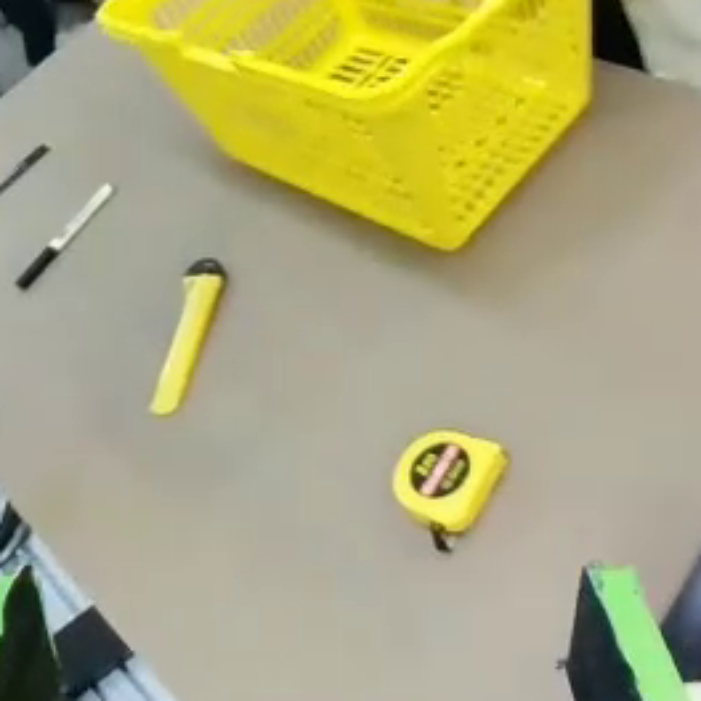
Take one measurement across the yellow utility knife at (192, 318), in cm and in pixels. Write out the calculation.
True size ≈ 14.3 cm
Opposite edges: (160, 416), (211, 262)
Apparent size = √((211 - 160)² + (416 - 262)²) = 162 px
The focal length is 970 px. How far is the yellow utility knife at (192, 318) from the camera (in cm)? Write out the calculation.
Distance = focal length · true size / apparent size = 970 · 14.3 / 162 = 85.6 cm
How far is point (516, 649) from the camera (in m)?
0.52
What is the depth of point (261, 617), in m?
0.62
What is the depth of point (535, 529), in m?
0.56
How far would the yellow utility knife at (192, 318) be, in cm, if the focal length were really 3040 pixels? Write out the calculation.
Distance = focal length · true size / apparent size = 3040 · 14.3 / 162 = 268.3 cm
